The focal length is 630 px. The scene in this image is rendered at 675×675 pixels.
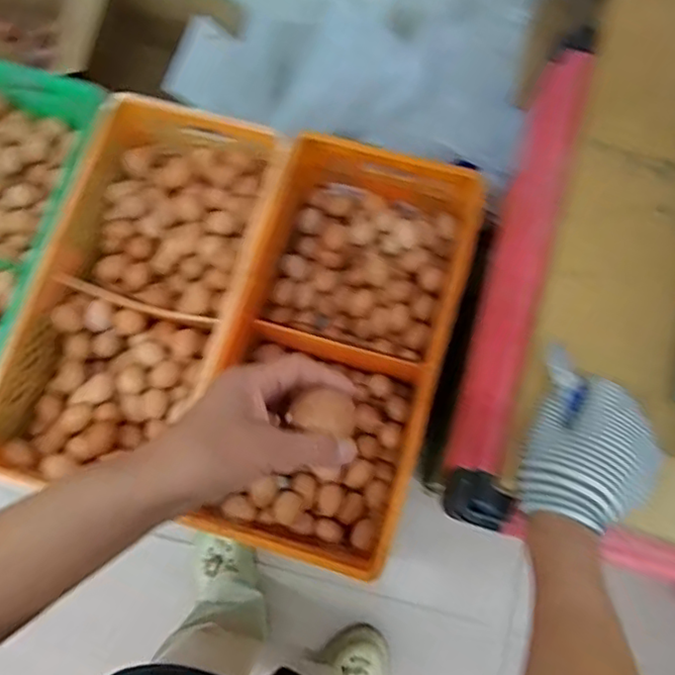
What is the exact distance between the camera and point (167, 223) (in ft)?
3.556

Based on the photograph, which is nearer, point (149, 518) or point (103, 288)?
point (149, 518)

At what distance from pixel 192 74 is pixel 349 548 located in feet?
3.430

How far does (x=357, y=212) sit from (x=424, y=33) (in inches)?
14.69

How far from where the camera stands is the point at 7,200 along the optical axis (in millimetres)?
1118

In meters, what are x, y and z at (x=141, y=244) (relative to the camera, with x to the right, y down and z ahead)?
(-0.340, -0.162, 1.087)

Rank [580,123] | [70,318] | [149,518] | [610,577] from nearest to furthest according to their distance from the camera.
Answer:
[149,518] → [580,123] → [70,318] → [610,577]

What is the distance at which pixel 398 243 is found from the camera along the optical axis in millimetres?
1093

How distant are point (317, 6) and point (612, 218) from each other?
94.9 centimetres

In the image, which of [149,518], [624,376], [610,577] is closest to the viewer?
[149,518]

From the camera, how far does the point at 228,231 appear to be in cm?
103.9

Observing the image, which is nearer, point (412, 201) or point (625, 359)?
point (625, 359)

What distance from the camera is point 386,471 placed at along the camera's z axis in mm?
1032

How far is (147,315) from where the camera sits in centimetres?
104.4

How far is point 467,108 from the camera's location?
1153mm

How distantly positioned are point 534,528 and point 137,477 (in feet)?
0.985

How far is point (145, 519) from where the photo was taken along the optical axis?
1.176ft

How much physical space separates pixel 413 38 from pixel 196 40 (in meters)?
0.496

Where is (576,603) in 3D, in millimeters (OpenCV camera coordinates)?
(156, 174, 409)

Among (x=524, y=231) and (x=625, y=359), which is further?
(x=524, y=231)

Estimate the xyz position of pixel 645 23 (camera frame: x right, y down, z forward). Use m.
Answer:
(0.316, -0.322, 0.642)

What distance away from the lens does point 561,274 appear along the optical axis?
1.874 feet

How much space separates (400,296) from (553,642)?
75.7 cm
